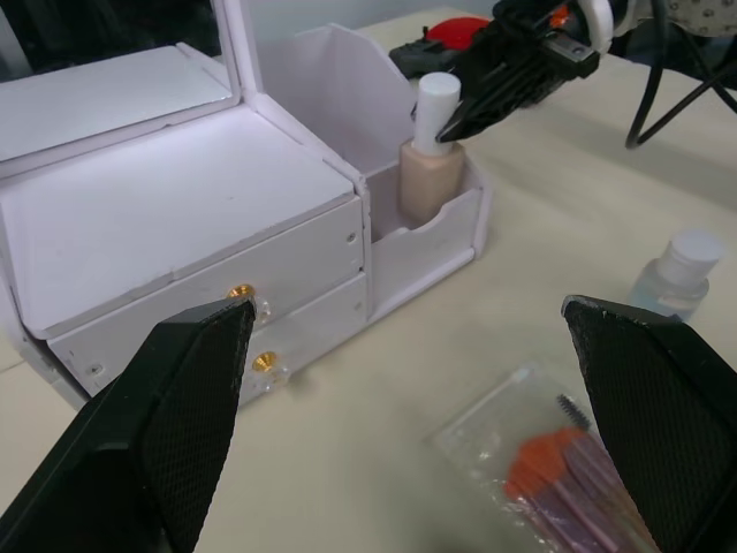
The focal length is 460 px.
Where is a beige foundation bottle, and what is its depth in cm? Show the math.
Position in the image: (431, 166)
Edge pixels: (432, 74), (432, 218)
Size in pixels = 218 − 74 = 144 px
True size ≈ 9.4 cm
Distance = focal length × true size / size in pixels = 460 × 9.4 / 144 = 30.0 cm
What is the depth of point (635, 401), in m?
0.075
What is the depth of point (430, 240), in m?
0.316
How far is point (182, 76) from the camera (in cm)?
31.9
